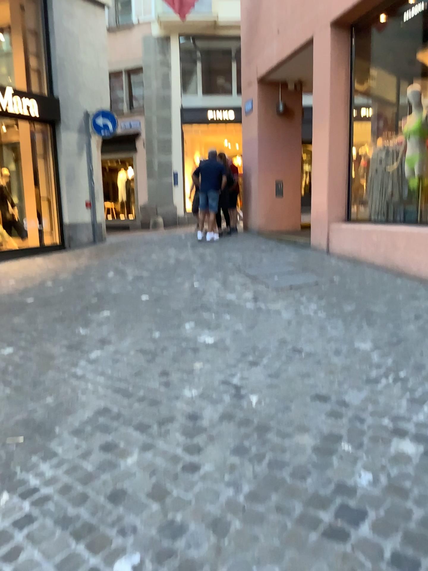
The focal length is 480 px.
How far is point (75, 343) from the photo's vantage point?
4.06 meters

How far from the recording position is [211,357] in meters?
3.45

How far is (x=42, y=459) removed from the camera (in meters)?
2.33

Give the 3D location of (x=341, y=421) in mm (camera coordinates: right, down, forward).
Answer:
(638, 709, 2369)

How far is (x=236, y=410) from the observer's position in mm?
2615

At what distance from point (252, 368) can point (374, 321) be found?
4.42 ft

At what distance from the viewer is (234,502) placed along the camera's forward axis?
1.87 m

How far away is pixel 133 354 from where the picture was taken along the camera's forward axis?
3.66 meters

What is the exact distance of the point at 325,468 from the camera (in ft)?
6.60

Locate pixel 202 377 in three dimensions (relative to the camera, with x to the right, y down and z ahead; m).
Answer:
(-0.07, 0.64, 3.11)

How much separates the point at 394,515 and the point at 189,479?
822 millimetres

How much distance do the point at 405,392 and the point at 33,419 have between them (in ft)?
6.93

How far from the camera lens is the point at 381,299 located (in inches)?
184

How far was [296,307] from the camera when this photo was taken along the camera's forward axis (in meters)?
4.57

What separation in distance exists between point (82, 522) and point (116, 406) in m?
1.00

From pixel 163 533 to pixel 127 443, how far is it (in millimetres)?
695

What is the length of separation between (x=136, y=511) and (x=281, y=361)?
1611 mm

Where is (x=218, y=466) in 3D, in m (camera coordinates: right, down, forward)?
(0.02, 0.83, 2.11)
